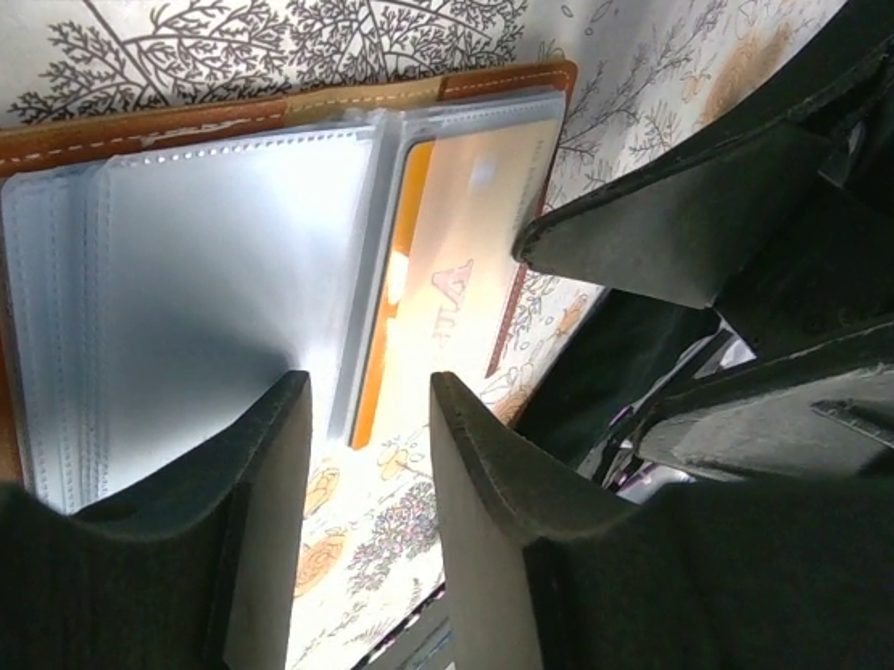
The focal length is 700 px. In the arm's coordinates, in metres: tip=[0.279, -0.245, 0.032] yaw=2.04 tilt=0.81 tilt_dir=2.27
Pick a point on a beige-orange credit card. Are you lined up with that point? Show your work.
Beige-orange credit card: at (471, 195)
Going straight down, the gripper lands at: (339, 353)
Error right in the image ≈ 0.041 m
Error up in the image ≈ 0.023 m
Image right, in the arm's axes = (cos(yaw), sin(yaw)) = (cos(2.04), sin(2.04)) = (-0.452, 0.892)
Image up, in the arm's axes = (-sin(yaw), cos(yaw)) = (-0.892, -0.452)
Move = error right × image right + error up × image up = 0.041 × (-0.452, 0.892) + 0.023 × (-0.892, -0.452) = (-0.039, 0.026) m
Goal = tip + move = (0.279, -0.245) + (-0.039, 0.026) = (0.240, -0.219) m
Distance to move = √((-0.039)² + 0.026²) = 0.047 m
Lined up (within 0.02 m)? 0.047 ≥ 0.02, so no
